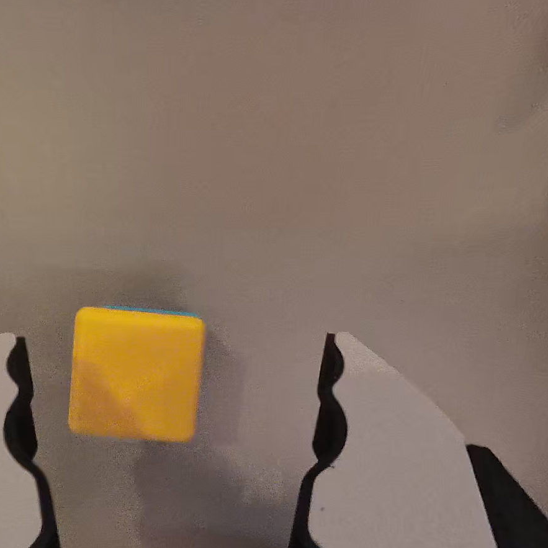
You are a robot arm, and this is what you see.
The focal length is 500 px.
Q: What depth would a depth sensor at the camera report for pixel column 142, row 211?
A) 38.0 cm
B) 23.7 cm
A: B)
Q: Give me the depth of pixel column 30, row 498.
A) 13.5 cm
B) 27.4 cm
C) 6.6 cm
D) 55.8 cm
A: C)
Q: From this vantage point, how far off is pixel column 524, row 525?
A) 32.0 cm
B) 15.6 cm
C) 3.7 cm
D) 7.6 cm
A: D)
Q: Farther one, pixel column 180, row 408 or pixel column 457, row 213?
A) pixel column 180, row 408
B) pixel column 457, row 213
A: B)
